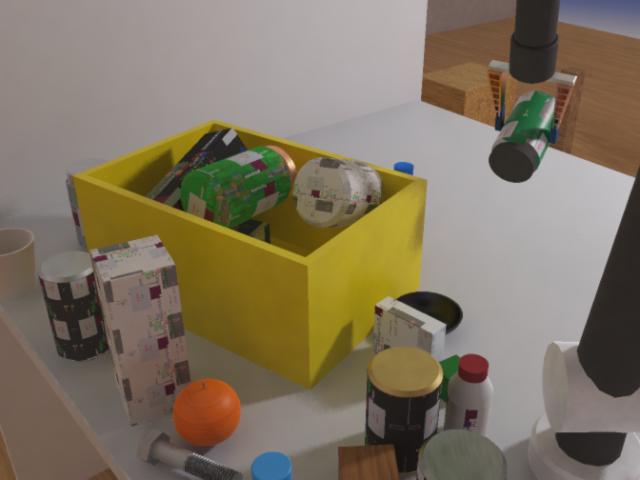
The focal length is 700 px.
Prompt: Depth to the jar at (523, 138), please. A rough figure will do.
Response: 91 centimeters, roughly.

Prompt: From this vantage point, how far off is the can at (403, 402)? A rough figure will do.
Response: It's 65 centimeters away.

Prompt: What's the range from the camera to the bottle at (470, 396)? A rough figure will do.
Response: Roughly 69 centimeters from the viewpoint.

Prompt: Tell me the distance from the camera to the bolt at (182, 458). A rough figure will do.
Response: I'd estimate 70 centimeters.

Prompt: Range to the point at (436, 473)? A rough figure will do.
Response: Looks like 56 centimeters.

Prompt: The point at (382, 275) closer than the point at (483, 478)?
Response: no

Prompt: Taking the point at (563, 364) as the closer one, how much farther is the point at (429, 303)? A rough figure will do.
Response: Roughly 31 centimeters farther from the camera.

